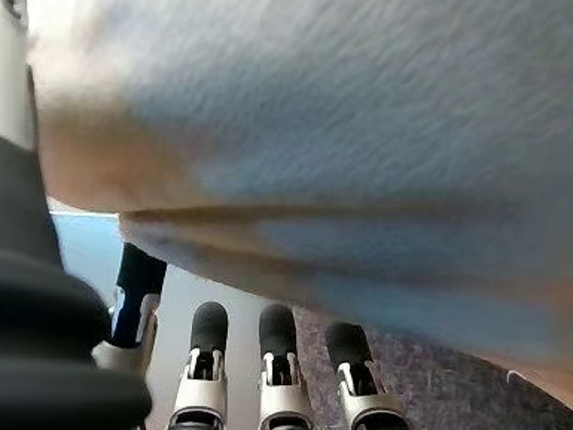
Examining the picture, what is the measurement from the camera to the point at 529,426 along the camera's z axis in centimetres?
29.7

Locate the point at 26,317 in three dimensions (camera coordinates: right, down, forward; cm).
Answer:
(-3.1, 1.2, 4.8)

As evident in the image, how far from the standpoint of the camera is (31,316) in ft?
0.159

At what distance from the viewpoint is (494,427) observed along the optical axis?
29.9cm

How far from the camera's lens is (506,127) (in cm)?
5.9

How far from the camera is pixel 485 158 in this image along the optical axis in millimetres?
60

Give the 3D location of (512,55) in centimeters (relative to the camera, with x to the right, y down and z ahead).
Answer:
(2.5, -1.8, 5.6)

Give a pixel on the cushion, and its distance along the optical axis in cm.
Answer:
(410, 116), 6.1 cm

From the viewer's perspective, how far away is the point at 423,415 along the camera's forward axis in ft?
1.019

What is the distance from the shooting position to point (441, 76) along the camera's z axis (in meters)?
0.059

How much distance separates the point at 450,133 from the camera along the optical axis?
60 mm
